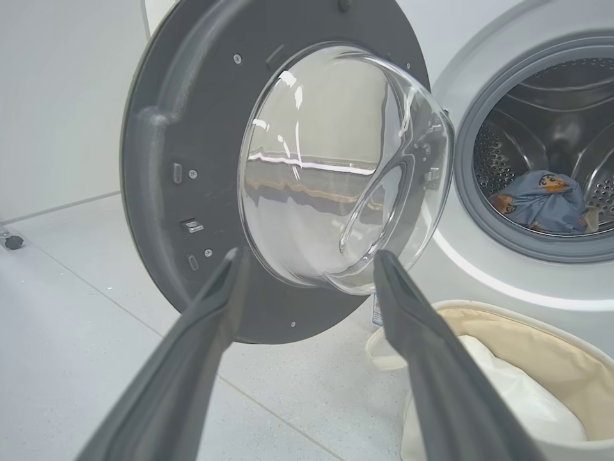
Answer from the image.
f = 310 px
> In this picture, how far from the camera is pixel (243, 132)?
The range from the camera to pixel (243, 132) is 0.288 meters.
> Ranking pixel (519, 352) and pixel (120, 371) by distance from the camera, which comes out farther?
Checking pixel (519, 352) against pixel (120, 371), the farther from the camera turns out to be pixel (120, 371).
> Please tell me whether pixel (83, 239) or pixel (565, 262) is farther from the camera.
Between pixel (83, 239) and pixel (565, 262), the object deeper in the scene is pixel (83, 239).
> Is pixel (252, 24) set back farther from the camera than pixel (48, 291)? Reply YES or NO.
NO
> Tell me the distance between pixel (83, 239) and pixel (252, 24).
The estimated distance from pixel (252, 24) to pixel (83, 239) is 1.557 meters.
> Pixel (120, 371) from pixel (565, 262), distance?
The direct distance between pixel (120, 371) and pixel (565, 262) works out to 0.939 meters.
